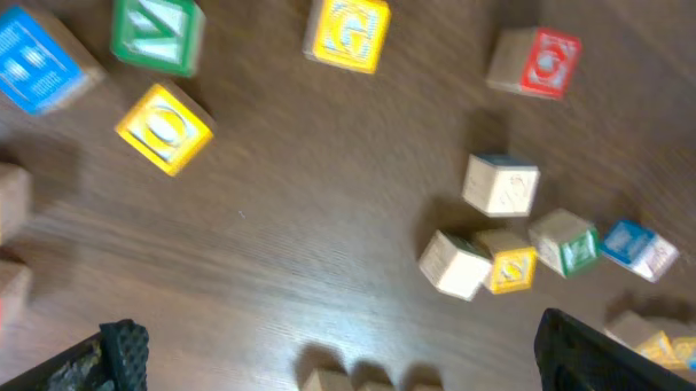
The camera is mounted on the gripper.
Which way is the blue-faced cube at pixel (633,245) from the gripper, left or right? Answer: Right, that's it.
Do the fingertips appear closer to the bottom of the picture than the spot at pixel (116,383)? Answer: No.
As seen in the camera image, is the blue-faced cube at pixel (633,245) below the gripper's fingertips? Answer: No.
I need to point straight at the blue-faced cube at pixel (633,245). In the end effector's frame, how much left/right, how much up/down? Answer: The sideways and vertical offset from the gripper's axis to the blue-faced cube at pixel (633,245) is 9.2 in right and 3.1 in down.
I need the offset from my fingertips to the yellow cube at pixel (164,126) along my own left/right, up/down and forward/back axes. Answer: Move the gripper 3.0 in left, 1.2 in up and 3.9 in forward.
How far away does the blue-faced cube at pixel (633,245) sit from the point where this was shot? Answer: Depth: 11.1 in.
